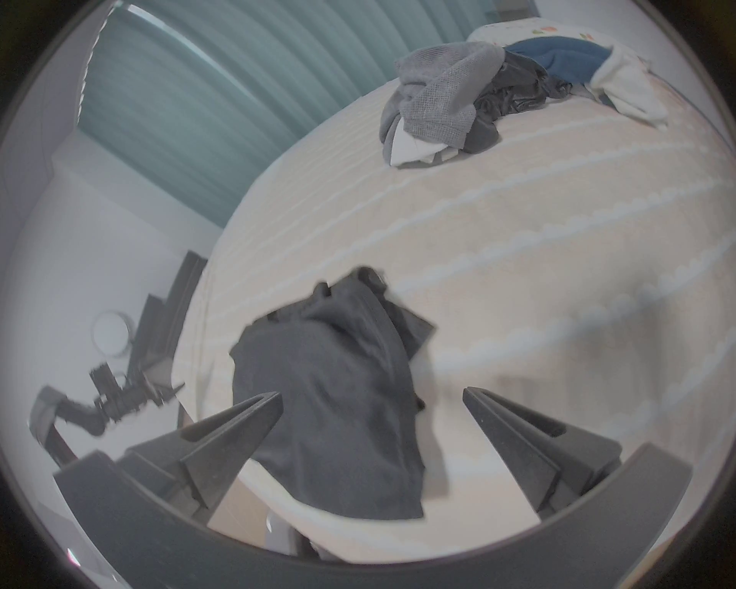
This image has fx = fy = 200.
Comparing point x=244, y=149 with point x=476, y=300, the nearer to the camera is point x=476, y=300.
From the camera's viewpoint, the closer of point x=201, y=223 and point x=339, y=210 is point x=339, y=210.
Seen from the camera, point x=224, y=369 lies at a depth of 345 millimeters.
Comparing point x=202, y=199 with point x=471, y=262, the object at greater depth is point x=202, y=199.
